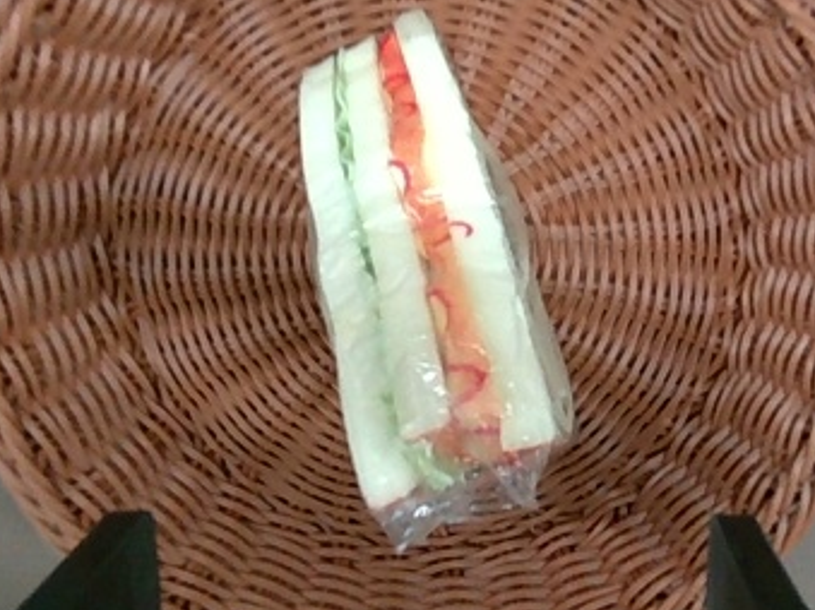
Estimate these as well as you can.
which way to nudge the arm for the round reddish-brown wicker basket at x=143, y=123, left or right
Left

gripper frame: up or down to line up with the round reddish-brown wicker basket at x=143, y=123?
Up

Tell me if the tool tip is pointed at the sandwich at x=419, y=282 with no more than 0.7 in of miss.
Nope

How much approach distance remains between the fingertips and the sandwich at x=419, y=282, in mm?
About 65 mm

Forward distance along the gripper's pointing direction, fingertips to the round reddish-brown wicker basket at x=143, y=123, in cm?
About 16.8 cm

